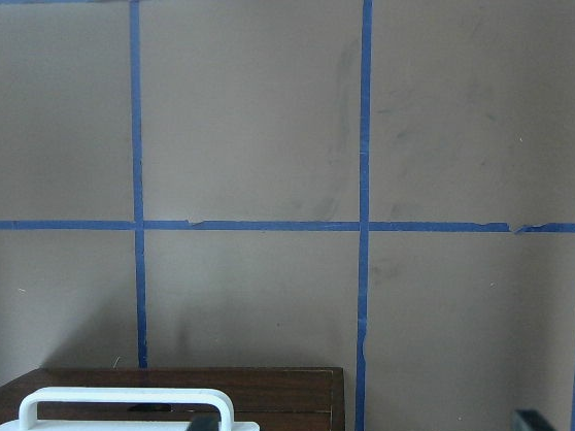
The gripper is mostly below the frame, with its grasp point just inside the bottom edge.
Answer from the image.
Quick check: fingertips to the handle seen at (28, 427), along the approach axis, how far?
Looks like 209 mm.
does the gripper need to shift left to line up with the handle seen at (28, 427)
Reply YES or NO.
YES
